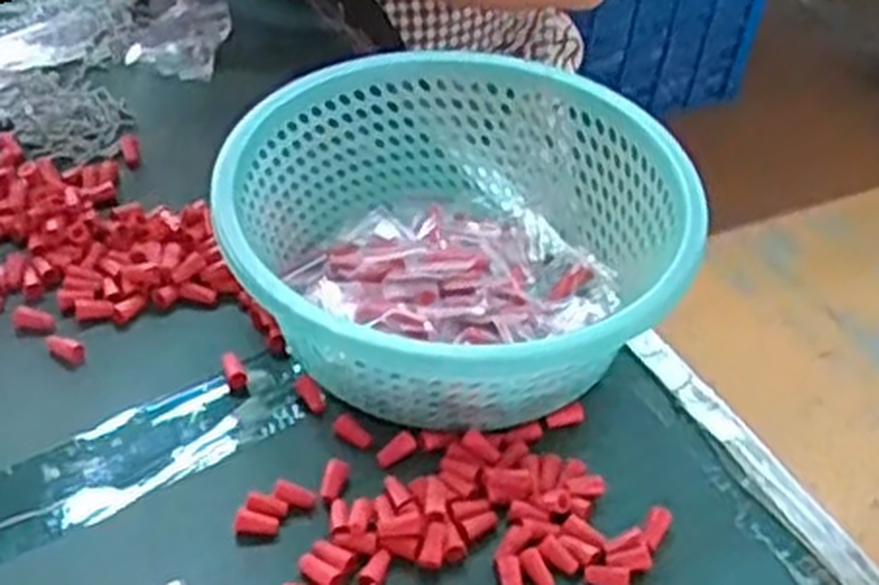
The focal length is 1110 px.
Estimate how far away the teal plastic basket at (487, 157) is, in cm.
67.2
